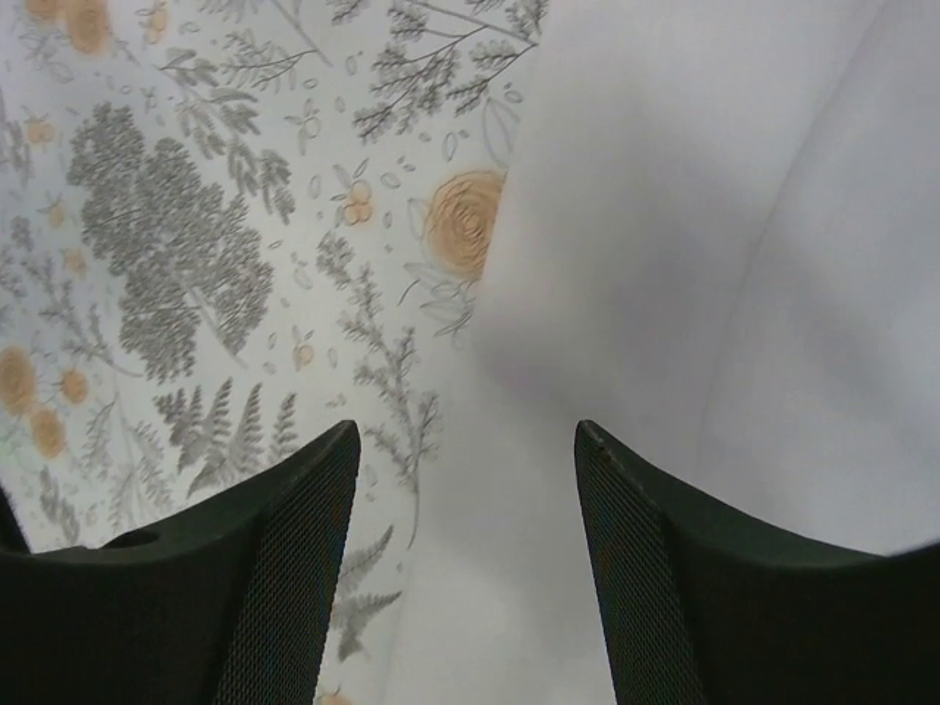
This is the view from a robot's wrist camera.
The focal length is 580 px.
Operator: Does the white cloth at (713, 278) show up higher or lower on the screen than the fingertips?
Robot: higher
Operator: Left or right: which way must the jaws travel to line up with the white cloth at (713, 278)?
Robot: right
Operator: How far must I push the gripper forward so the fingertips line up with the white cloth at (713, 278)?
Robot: 54 mm
